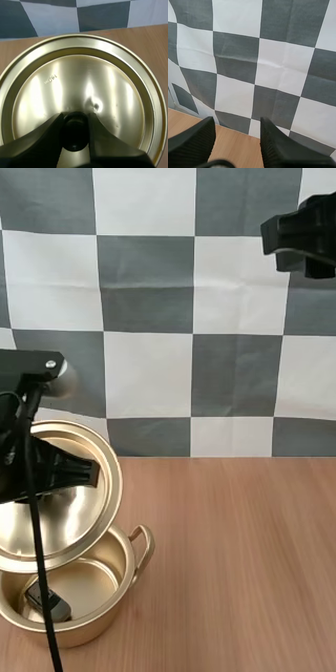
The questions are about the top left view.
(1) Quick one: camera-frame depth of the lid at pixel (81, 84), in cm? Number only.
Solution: 15.3
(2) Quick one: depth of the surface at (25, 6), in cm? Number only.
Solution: 39.1
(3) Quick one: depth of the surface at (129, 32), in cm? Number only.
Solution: 43.7
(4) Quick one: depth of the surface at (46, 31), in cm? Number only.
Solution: 47.0
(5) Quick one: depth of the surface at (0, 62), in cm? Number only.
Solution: 41.6
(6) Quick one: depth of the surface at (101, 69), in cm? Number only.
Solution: 15.3
